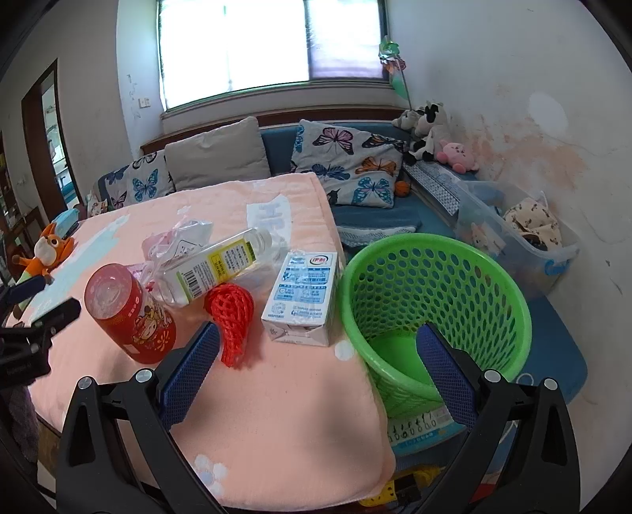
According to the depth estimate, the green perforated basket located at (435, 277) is 38.1 cm from the camera.
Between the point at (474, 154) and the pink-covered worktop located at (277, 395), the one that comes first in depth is the pink-covered worktop located at (277, 395).
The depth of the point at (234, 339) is 20.6 cm.
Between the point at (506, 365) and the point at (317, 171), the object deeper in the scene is the point at (317, 171).
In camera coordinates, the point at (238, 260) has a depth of 27.1 cm.
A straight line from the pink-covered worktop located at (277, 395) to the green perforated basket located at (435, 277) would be 31.5 cm long.
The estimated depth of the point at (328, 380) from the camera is 20.5 cm.
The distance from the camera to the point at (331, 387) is 20.0 cm.
